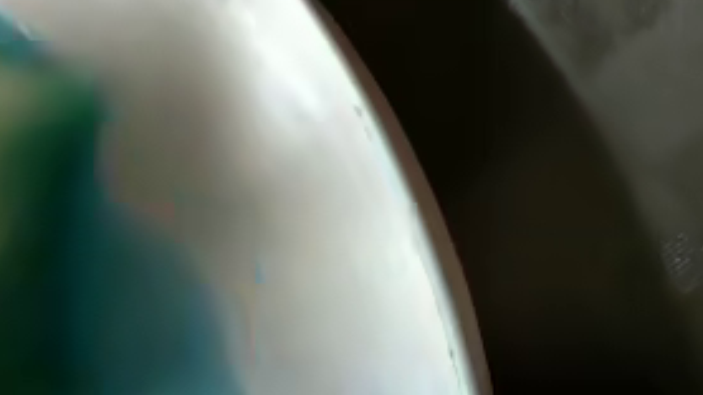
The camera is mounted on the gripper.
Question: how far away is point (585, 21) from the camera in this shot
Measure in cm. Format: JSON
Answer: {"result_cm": 8.7}

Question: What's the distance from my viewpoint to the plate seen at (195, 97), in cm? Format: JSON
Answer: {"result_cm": 11.4}

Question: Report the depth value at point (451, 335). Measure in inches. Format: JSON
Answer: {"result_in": 3.7}

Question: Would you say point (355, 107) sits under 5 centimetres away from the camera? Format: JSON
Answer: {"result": false}

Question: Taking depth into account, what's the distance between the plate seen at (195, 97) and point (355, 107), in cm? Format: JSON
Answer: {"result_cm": 2.6}

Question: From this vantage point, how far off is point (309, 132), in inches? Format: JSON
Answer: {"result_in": 4.1}

